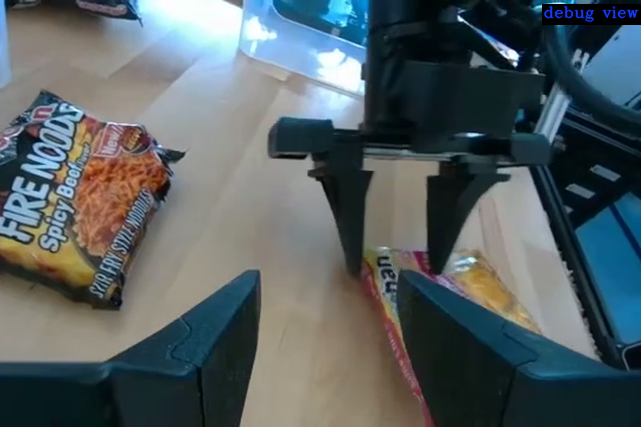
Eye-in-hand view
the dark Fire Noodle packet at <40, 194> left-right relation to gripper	Left
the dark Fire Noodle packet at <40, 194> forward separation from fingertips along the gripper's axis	10 centimetres
